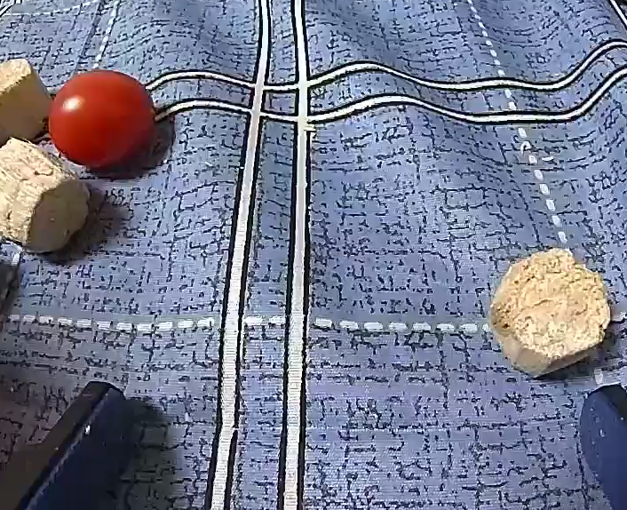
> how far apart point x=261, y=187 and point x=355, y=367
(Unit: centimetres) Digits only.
6
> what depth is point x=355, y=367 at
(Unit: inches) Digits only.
5
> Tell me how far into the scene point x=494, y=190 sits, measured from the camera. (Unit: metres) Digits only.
0.14
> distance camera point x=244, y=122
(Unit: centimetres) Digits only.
16
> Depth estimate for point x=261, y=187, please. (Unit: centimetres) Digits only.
15
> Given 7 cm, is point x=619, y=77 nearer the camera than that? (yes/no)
No.
